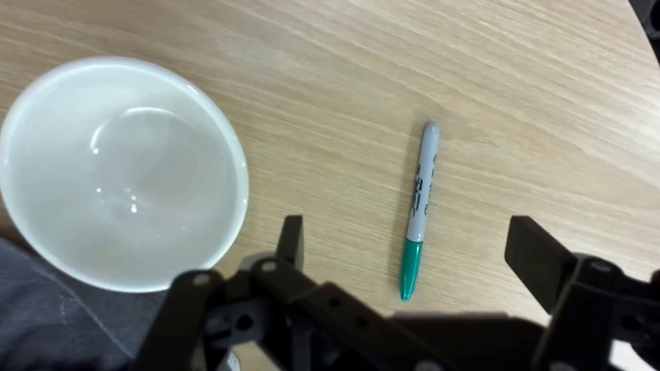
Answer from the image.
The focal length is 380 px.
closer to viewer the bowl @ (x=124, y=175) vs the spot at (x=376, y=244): bowl @ (x=124, y=175)
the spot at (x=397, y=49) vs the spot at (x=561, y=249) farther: spot at (x=397, y=49)
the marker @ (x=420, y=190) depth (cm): 26
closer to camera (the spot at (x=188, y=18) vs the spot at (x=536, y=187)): spot at (x=188, y=18)
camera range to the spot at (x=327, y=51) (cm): 24
